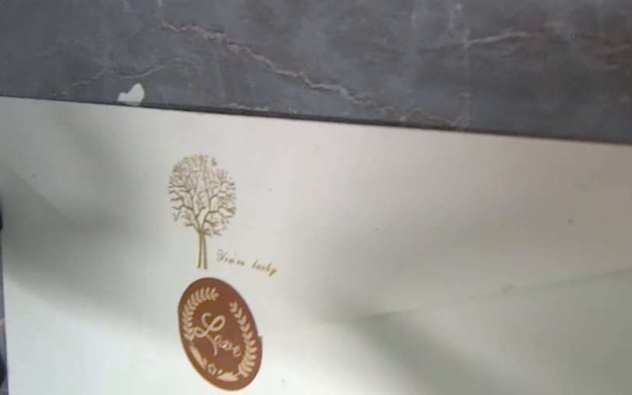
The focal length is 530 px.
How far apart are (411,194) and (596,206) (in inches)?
1.52

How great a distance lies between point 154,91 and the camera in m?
0.16

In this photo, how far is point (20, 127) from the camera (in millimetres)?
200

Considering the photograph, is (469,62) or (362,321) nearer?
(469,62)

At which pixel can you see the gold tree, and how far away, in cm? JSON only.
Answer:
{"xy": [203, 202], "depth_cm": 15.3}

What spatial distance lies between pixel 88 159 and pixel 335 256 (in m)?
0.09

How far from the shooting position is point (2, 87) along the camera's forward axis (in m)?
0.20

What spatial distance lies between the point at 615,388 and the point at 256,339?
0.09 metres

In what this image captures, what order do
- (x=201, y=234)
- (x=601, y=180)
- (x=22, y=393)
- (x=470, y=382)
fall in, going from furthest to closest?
1. (x=22, y=393)
2. (x=201, y=234)
3. (x=470, y=382)
4. (x=601, y=180)

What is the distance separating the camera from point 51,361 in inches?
8.29

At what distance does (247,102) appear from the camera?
0.14 meters

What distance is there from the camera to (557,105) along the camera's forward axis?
0.09 meters

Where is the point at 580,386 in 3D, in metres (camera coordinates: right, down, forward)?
(0.052, 0.035, 0.098)

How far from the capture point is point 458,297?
0.11m

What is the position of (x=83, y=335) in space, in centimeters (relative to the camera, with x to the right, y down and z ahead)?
(-7.4, 4.2, 19.7)

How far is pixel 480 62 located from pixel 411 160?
25mm

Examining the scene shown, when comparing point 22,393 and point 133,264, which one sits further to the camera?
point 22,393

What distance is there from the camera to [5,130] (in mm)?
206

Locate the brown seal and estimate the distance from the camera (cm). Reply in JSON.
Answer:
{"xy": [220, 334], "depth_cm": 15.7}
